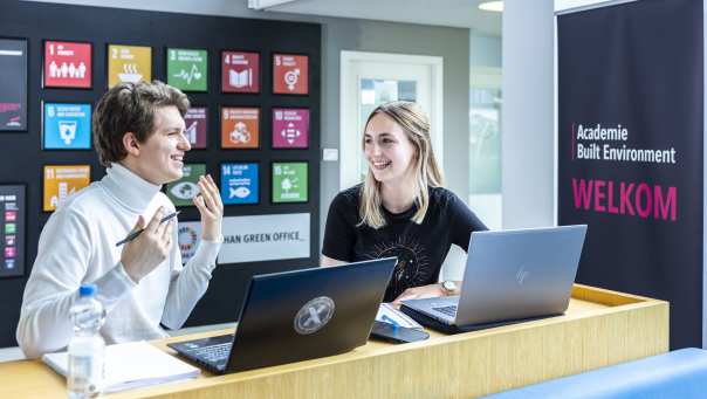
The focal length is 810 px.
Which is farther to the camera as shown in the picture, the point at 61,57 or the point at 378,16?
the point at 378,16

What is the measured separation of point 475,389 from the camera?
182 centimetres

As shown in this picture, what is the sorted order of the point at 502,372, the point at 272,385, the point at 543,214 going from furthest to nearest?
the point at 543,214 > the point at 502,372 > the point at 272,385

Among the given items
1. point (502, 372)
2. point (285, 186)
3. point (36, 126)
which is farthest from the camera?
point (285, 186)

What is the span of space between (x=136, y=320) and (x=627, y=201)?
220 centimetres

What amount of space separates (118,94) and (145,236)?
23.4 inches

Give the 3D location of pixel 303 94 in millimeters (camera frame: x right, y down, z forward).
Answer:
(-356, -754, 5812)

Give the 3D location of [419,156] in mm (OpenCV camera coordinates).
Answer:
(237, -156, 2916)

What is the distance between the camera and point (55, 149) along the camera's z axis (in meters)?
4.93

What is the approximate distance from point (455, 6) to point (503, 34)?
1717 mm

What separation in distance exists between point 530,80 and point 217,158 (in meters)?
2.43

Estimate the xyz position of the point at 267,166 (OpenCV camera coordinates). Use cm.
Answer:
(-60, -23, 570)

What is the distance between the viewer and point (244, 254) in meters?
5.63

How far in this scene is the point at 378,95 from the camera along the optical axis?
247 inches

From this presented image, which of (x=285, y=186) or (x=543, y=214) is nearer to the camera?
(x=543, y=214)

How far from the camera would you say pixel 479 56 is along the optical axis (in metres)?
7.79

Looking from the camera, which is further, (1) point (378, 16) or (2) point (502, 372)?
(1) point (378, 16)

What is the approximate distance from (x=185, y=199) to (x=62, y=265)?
3595 millimetres

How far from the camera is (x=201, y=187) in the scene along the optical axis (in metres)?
2.18

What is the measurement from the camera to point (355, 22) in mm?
6039

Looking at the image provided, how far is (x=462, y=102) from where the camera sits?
6574 mm

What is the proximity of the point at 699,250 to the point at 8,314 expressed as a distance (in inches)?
151

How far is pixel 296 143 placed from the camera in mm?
5797
